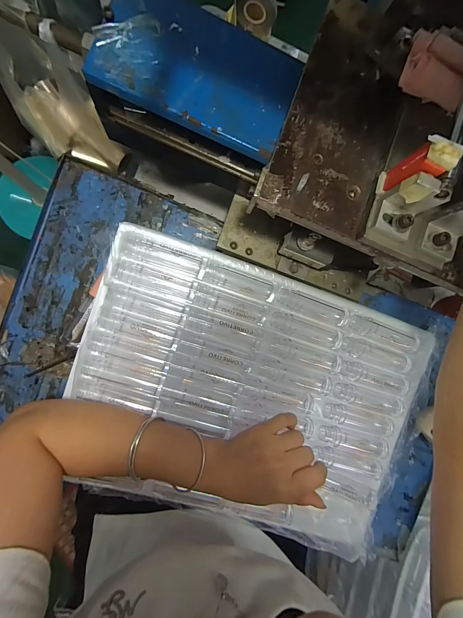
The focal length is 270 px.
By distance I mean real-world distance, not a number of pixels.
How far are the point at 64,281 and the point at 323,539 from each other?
469 millimetres

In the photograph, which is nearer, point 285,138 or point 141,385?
point 285,138

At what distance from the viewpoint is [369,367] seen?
0.341 meters

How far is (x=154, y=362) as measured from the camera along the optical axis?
1.034 ft

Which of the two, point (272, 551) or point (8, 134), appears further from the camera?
point (8, 134)

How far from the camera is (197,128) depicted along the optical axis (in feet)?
0.784

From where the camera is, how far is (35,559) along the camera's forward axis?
0.179 metres

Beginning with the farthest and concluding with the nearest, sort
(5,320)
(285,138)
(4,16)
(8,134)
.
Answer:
(8,134), (5,320), (4,16), (285,138)

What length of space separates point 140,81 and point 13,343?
338mm

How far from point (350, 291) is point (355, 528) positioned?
1.025 feet

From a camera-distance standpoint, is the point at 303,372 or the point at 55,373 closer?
the point at 303,372

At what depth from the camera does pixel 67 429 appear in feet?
0.836

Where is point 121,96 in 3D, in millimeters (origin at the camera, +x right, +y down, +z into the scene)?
(-94, -182, 235)

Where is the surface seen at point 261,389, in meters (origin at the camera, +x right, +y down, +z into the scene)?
(0.035, 0.095, 0.325)

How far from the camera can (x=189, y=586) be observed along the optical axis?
7.34 inches

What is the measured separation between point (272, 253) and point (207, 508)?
1.075ft

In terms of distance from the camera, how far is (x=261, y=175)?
22.4 centimetres

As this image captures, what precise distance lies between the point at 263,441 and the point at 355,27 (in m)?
0.387

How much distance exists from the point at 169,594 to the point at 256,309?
0.839ft

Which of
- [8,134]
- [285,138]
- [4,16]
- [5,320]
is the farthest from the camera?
[8,134]

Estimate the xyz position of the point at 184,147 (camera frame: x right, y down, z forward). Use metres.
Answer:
(-0.048, -0.164, 0.279)

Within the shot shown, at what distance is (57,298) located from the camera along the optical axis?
1.183ft

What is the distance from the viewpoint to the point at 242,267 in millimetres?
331
